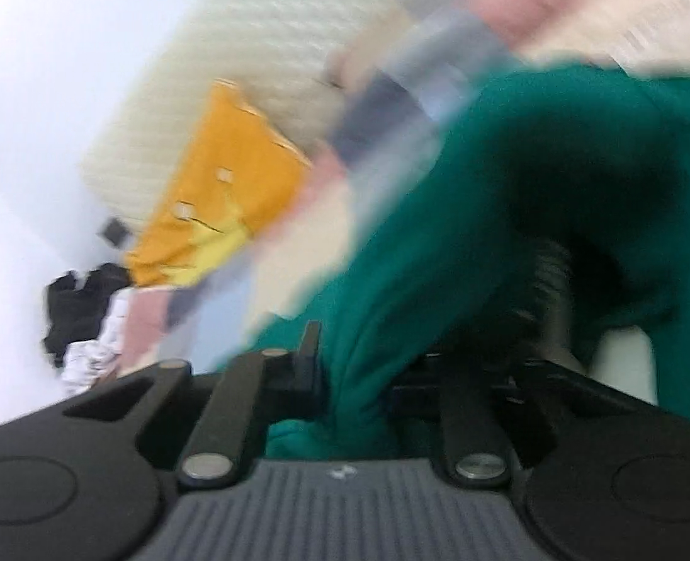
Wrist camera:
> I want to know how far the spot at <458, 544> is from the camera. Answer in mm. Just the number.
46
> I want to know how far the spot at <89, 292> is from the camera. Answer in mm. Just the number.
1481
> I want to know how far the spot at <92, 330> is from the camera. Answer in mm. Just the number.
1353
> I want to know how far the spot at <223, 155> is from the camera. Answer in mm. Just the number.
1021
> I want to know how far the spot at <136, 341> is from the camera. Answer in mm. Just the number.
1053
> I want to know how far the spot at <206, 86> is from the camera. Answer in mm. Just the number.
1065
